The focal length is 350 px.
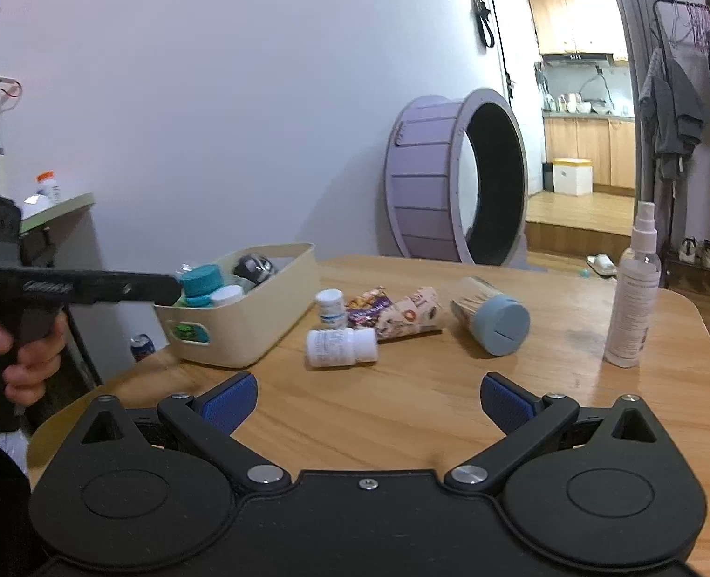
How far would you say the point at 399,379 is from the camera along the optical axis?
0.275 m

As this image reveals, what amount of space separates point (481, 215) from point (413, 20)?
3.469ft

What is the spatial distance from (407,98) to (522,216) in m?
0.778

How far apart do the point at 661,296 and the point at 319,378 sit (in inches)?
16.18

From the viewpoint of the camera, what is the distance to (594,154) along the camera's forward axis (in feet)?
8.160

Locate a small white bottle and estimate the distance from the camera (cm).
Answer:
(331, 308), 33.3 cm

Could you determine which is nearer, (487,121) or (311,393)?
(311,393)

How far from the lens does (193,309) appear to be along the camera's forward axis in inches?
11.49

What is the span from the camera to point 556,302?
0.343 meters

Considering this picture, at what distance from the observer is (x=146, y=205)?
768mm

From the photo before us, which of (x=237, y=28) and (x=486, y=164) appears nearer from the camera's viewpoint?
(x=237, y=28)

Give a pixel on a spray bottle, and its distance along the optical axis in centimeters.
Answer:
[633, 298], 20.3 centimeters

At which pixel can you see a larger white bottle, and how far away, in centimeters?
(341,348), 29.0 centimeters

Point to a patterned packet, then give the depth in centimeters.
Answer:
(412,316), 31.5 centimeters

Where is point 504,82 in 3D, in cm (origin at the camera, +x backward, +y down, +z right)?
(-201.7, -148.2, 105.5)

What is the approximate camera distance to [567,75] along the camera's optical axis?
8.511 feet

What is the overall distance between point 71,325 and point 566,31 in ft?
13.461

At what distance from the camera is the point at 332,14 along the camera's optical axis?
3.249 feet

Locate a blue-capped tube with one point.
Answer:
[492,316]

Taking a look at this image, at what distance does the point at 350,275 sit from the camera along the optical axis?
0.515 m

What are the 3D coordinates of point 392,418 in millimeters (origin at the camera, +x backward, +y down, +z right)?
(-235, 92, 26)

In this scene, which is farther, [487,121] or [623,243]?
[623,243]
